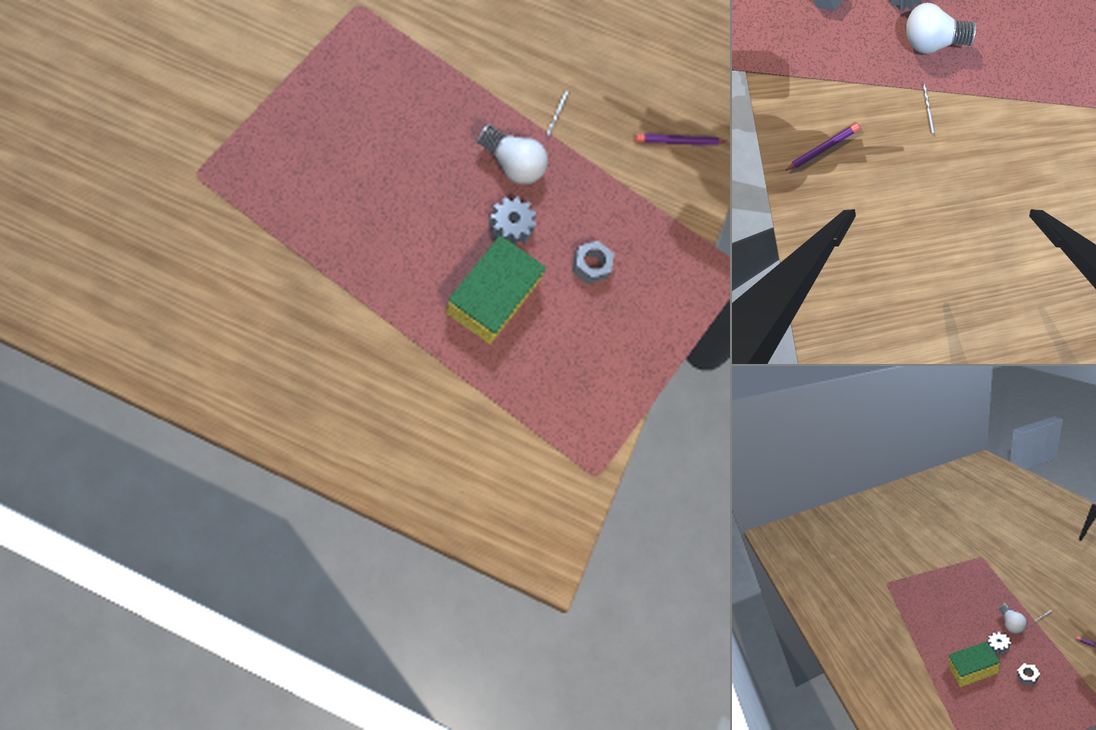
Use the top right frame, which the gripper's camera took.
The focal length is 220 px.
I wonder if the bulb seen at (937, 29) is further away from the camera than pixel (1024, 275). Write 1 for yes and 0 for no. 0
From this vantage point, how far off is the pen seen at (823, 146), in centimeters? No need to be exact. 27cm
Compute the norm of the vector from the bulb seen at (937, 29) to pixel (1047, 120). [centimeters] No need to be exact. 19cm
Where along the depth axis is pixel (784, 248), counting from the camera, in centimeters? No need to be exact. 28cm
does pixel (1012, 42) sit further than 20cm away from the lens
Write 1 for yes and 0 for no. 1
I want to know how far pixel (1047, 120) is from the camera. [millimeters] 300mm
